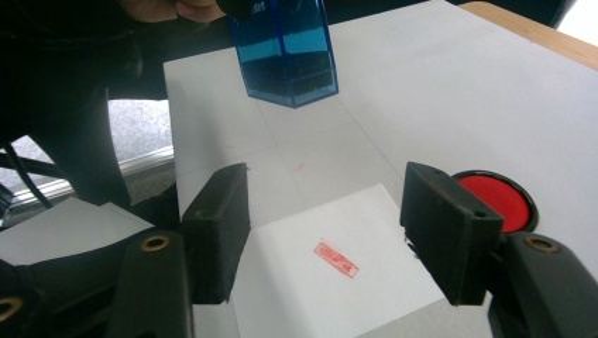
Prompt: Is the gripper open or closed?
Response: The gripper is open.

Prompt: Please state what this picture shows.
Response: The picture shows a pair of black gripper jaws over a white surface, with a sheet of paper bearing a red stamped mark, a round red pad, and a translucent blue object held by a hand.

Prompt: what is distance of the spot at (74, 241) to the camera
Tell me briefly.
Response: That's 28.0 cm.

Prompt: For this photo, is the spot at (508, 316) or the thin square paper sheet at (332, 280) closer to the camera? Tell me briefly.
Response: The spot at (508, 316) is closer to the camera.

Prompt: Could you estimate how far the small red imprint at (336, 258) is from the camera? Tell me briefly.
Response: I'd estimate 23.3 cm.

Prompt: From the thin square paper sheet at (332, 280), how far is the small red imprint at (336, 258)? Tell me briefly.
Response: Roughly 1.8 cm in a straight line.

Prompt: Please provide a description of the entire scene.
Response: Two black gripper jaws extend over a white work surface, on which lies a white sheet of paper with a small red rectangular imprint. A round red pad with a black rim is partly hidden behind the right jaw, and a hand at the top holds a translucent blue object. Dark clothing and further white paper are visible on the left.

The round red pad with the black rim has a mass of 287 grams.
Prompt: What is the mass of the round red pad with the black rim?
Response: The mass of the round red pad is 287 grams.

